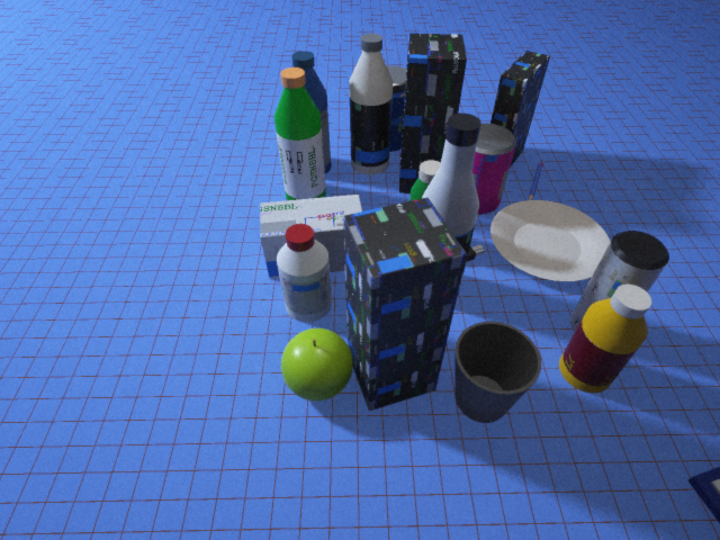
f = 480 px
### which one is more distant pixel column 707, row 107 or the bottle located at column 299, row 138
The more distant is pixel column 707, row 107.

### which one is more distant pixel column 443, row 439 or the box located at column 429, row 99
The more distant is the box located at column 429, row 99.

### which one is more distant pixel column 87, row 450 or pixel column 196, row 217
The more distant is pixel column 196, row 217.

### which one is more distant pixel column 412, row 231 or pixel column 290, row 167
The more distant is pixel column 290, row 167.

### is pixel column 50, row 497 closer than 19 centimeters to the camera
no

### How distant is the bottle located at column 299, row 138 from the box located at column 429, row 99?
Close to 17.6 centimeters.

